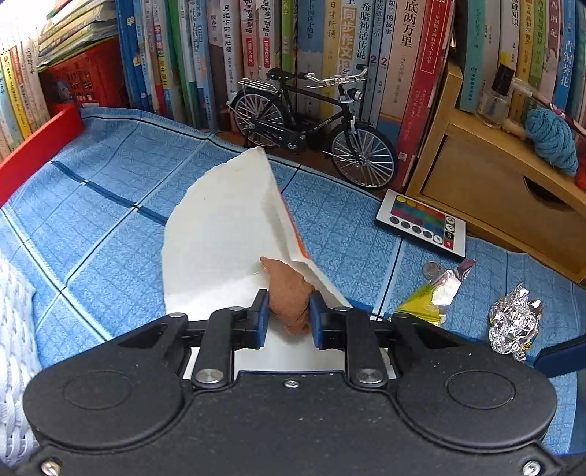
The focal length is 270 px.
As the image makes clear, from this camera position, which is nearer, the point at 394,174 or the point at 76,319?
the point at 76,319

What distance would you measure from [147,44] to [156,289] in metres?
0.261

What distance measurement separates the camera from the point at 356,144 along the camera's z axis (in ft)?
0.719

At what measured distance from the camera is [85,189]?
0.779 ft

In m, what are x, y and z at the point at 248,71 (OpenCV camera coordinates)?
(-0.044, -0.163, 0.244)

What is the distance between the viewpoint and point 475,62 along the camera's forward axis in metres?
0.153

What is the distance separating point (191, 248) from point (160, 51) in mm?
237

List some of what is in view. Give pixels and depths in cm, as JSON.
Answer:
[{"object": "remote control", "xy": [421, 227], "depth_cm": 21.0}, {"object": "model bicycle", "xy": [310, 126], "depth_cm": 23.8}, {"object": "folded white paper sheet", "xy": [220, 234], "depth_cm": 17.3}]

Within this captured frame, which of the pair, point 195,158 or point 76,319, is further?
point 195,158

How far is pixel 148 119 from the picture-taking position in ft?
0.929

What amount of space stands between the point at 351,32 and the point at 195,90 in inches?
7.56

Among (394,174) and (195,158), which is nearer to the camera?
(394,174)

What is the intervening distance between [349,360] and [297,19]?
278 mm

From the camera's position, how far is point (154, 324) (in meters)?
0.081

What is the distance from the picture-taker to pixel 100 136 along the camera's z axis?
0.952ft

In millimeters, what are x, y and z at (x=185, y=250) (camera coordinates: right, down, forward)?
(-69, 13, 170)

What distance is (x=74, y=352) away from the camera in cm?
13.4

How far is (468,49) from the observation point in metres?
0.147
